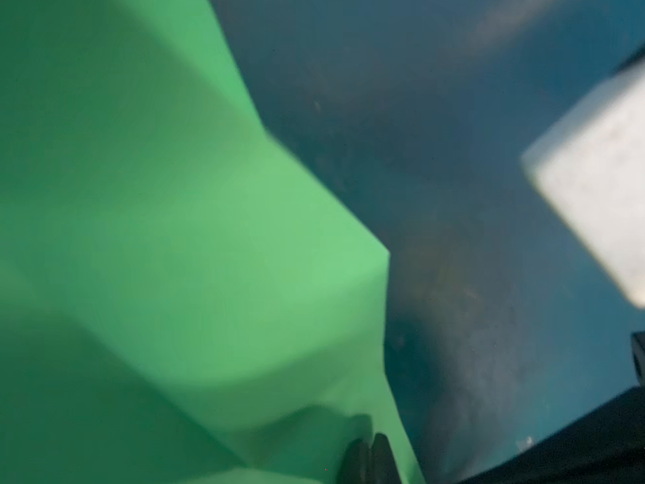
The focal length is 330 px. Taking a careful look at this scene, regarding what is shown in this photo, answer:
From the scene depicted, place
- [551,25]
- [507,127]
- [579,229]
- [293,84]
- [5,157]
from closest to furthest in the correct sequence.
[579,229] < [5,157] < [293,84] < [507,127] < [551,25]

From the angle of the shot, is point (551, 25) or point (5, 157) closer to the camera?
point (5, 157)

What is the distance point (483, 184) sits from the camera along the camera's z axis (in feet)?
0.428

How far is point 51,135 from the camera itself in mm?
70

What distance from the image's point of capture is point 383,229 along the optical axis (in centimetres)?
10.5

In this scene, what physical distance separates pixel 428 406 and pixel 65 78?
12.5 cm

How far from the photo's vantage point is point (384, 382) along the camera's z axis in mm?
101

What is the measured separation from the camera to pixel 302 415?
0.289 ft

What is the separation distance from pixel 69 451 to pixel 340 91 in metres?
0.101

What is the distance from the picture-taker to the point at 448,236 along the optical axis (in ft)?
0.390

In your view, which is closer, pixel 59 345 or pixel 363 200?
pixel 59 345

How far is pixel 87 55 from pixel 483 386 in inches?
5.92

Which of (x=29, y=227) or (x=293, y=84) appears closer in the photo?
(x=29, y=227)

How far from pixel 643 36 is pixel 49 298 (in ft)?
1.316

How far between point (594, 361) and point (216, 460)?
0.679 feet

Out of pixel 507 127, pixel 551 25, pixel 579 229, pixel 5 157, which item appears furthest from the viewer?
pixel 551 25

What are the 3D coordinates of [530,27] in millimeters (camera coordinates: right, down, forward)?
(106, -103, 156)

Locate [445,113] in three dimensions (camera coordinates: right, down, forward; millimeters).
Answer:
(48, -46, 122)

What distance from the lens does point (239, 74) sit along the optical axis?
0.285 feet

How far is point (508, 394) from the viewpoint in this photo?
0.131 metres

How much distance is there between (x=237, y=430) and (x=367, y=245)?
0.186ft

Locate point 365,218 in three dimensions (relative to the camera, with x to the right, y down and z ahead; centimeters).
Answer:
(1.4, -0.7, 10.2)

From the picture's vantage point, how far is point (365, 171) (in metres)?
0.103
